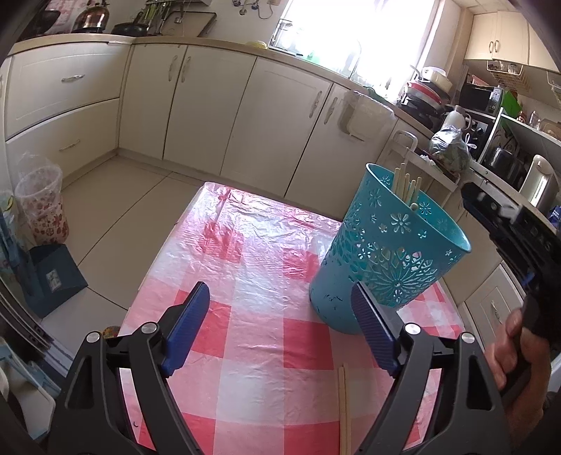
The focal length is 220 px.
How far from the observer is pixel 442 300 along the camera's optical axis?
0.331m

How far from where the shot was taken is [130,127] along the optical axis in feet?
3.098

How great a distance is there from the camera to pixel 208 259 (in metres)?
0.231

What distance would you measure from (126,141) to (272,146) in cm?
90.3

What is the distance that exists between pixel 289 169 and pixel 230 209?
817 mm

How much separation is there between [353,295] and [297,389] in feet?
0.382

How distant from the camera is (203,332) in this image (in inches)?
6.56

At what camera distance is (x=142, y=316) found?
0.148m

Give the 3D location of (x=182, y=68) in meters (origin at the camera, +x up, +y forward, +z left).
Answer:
(0.788, 0.769, 0.477)

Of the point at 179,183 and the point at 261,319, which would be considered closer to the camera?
the point at 261,319

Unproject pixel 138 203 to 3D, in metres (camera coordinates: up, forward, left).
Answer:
(0.114, 0.848, 0.654)

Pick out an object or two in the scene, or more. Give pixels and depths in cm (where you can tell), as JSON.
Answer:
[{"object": "teal perforated basket", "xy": [386, 258], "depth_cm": 15.4}, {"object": "red-and-white checked table", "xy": [252, 315], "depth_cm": 20.0}, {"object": "floral bin", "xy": [42, 203]}]

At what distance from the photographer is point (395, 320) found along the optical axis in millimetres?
78

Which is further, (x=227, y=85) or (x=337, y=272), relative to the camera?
(x=227, y=85)

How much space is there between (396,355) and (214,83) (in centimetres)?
111.8

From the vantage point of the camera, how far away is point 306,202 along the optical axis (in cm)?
118.2

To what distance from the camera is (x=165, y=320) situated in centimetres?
7.6

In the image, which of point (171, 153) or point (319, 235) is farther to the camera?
point (171, 153)
